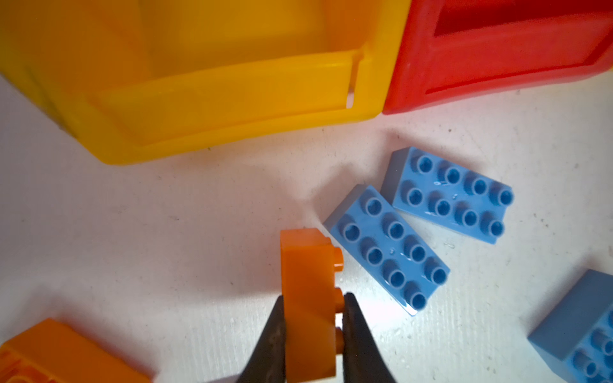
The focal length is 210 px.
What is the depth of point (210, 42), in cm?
11.5
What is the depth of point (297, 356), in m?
0.083
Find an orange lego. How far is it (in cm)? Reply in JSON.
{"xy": [318, 350], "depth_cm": 8.4}
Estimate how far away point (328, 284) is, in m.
0.085
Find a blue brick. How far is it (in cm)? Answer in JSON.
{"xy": [431, 188], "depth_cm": 11.3}
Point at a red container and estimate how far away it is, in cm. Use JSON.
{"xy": [477, 47], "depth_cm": 8.7}
